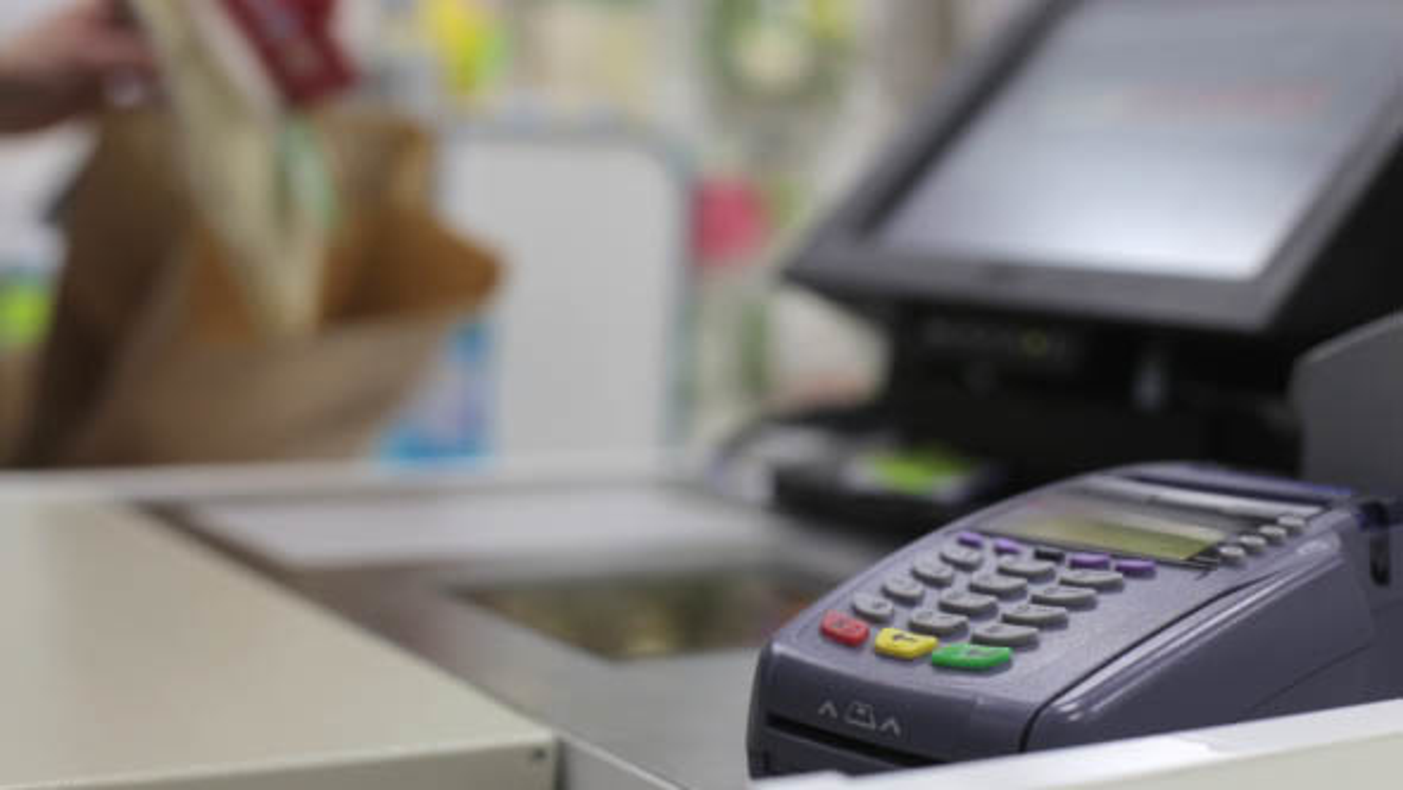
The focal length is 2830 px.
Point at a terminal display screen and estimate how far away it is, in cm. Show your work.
Location: (1109, 529)
Edges: (985, 527), (1230, 536)
Apparent span = sqrt((1230 - 985)^2 + (536 - 527)^2) = 245 px
Actual span ≈ 5.3 cm
Depth = focal length * actual span / apparent span = 2830 * 5.3 / 245 = 61.2 cm
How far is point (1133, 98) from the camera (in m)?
0.884
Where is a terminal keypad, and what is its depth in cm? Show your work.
Location: (1002, 596)
Edges: (826, 634), (1306, 524)
Apparent span = sqrt((1306 - 826)^2 + (634 - 524)^2) = 492 px
Actual span ≈ 10.1 cm
Depth = focal length * actual span / apparent span = 2830 * 10.1 / 492 = 58.1 cm
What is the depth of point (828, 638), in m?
0.584
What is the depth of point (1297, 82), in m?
0.829
